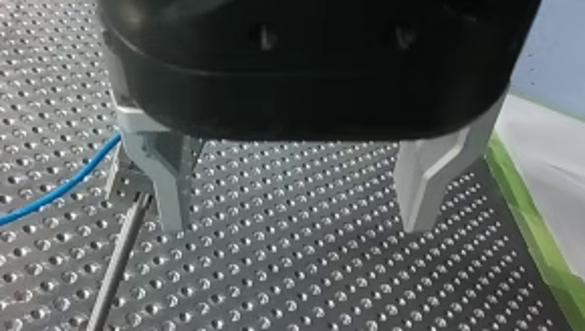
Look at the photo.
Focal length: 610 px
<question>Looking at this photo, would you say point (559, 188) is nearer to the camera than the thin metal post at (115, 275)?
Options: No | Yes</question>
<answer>No</answer>
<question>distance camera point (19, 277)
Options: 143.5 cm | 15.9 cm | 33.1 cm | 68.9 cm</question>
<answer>33.1 cm</answer>
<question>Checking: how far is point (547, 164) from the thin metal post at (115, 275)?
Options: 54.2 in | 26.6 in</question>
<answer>26.6 in</answer>
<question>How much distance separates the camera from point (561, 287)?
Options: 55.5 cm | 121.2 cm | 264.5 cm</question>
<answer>55.5 cm</answer>
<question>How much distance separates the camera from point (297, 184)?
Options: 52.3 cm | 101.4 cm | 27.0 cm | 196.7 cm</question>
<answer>52.3 cm</answer>
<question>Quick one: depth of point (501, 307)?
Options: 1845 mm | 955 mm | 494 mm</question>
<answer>494 mm</answer>
